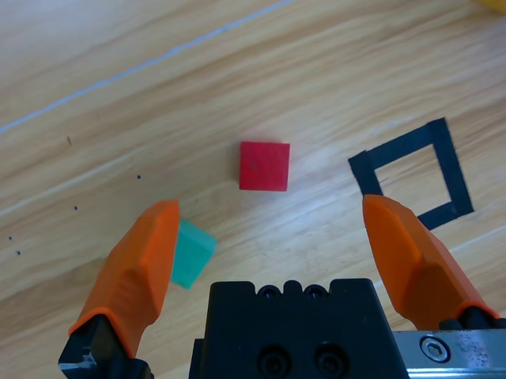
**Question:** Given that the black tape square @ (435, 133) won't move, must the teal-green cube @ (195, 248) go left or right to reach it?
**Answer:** right

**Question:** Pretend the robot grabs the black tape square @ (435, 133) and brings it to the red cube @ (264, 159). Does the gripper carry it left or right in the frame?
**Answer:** left

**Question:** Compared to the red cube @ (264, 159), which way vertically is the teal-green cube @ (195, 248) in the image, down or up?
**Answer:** down

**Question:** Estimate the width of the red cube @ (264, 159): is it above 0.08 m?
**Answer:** No.

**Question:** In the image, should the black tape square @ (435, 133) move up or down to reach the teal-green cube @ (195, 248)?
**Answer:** down

